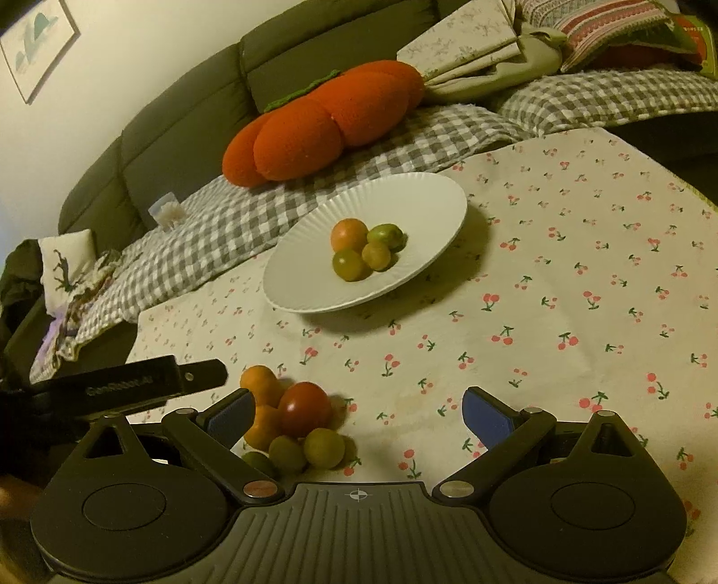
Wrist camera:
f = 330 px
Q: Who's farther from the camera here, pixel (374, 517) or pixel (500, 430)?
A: Pixel (500, 430)
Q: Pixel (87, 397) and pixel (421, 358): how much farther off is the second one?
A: 4.5 inches
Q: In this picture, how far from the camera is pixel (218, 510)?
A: 1.9 inches
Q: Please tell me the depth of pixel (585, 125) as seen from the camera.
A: 12.5 inches
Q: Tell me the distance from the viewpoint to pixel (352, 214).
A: 14.7 inches
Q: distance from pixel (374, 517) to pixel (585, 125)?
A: 19.2 inches
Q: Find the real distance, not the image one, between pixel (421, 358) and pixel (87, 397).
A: 7.9 inches
